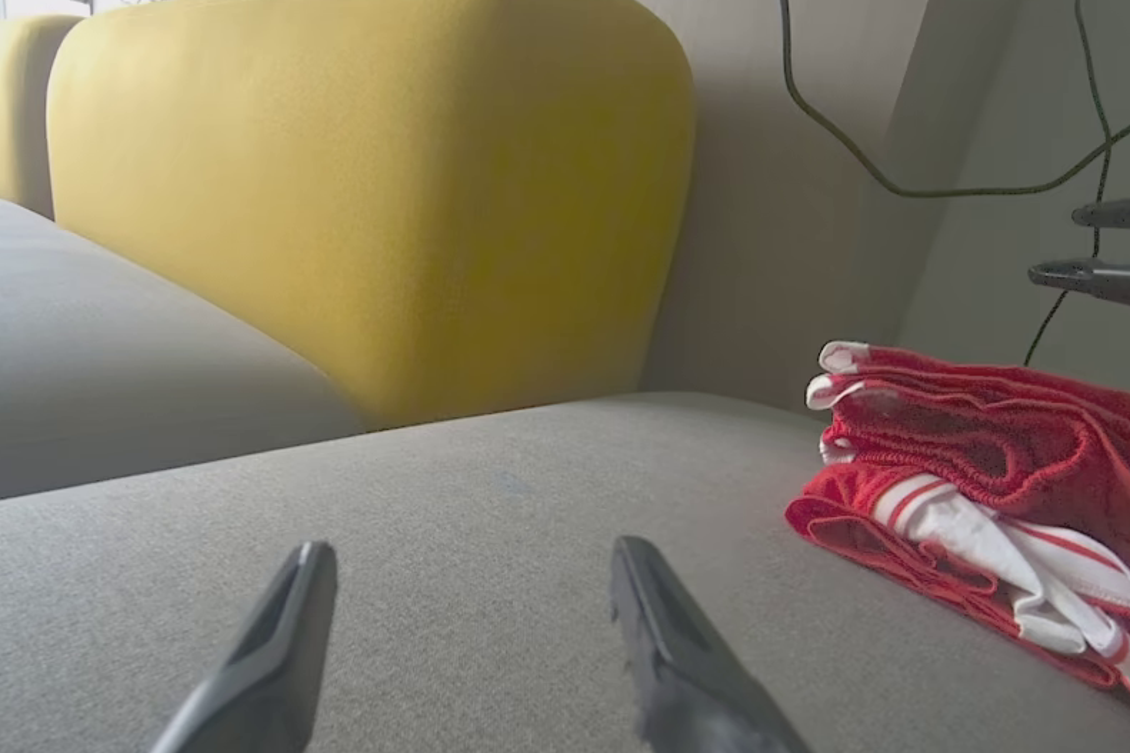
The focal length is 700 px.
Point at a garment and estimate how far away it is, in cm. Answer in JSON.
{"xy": [1010, 513], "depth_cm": 28.5}
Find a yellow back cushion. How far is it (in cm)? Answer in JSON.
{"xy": [370, 170], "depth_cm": 54.5}
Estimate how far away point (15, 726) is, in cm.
17.2
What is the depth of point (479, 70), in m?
0.494
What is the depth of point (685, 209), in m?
0.692
